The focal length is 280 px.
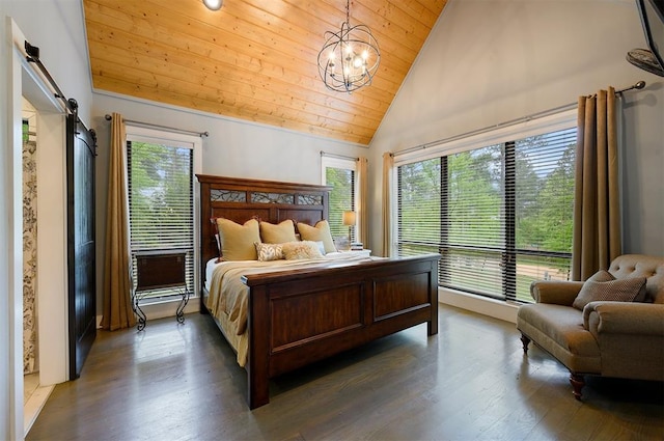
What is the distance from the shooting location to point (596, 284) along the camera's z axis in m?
2.31

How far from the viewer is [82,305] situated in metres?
2.48

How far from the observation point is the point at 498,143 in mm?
3639

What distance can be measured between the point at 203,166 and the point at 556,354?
4359 millimetres

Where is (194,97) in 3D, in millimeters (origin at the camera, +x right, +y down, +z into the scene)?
(-1847, -1659, 3762)

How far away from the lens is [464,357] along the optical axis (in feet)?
8.52

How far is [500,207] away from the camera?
144 inches

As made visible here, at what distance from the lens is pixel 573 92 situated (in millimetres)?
2992

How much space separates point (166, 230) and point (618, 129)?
5.17 meters

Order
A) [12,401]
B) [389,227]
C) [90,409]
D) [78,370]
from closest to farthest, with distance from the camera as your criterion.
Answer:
[12,401], [90,409], [78,370], [389,227]

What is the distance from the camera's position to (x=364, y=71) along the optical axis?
9.21 feet

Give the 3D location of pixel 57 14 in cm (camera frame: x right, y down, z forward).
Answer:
(-208, -156, 212)

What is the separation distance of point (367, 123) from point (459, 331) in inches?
150

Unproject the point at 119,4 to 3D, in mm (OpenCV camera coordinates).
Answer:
(-2099, -2135, 2770)

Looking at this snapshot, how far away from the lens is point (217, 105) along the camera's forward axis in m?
3.96

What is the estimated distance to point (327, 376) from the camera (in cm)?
229

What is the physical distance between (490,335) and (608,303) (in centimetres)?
134

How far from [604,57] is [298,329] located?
393 cm

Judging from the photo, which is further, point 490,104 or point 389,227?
point 389,227

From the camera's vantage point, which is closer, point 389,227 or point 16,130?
point 16,130

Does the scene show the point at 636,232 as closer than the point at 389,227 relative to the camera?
Yes

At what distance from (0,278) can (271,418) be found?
161 cm

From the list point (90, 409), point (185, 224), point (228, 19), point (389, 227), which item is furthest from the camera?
point (389, 227)
